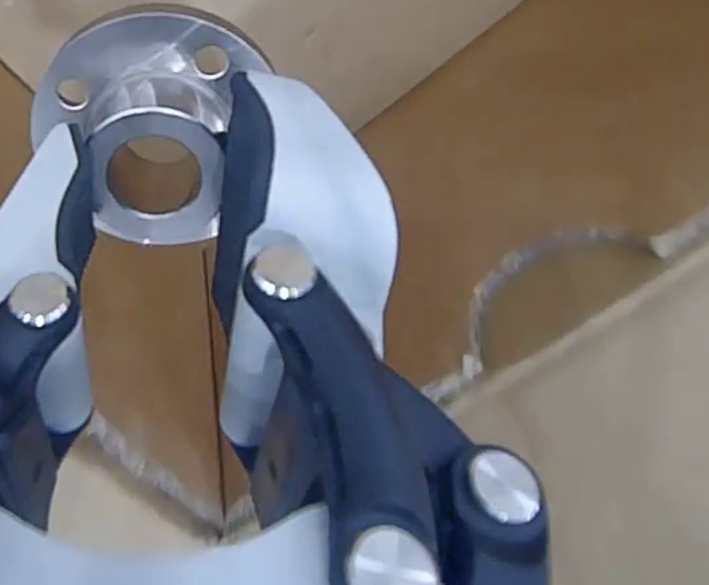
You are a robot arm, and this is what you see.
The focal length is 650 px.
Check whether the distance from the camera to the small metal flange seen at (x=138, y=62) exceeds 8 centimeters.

Yep

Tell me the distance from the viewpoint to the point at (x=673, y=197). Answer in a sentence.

From the lens, the point at (x=673, y=197) is about 18.3 centimeters away.

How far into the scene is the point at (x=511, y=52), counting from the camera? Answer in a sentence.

In this image, the depth of the point at (x=511, y=52) is roughly 26.5 centimeters.

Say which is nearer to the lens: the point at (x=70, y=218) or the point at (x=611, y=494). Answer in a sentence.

Between the point at (x=611, y=494) and the point at (x=70, y=218), the nearer to the camera turns out to be the point at (x=70, y=218).

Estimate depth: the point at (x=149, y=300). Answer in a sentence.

From the lens, the point at (x=149, y=300) is about 24.2 centimeters away.

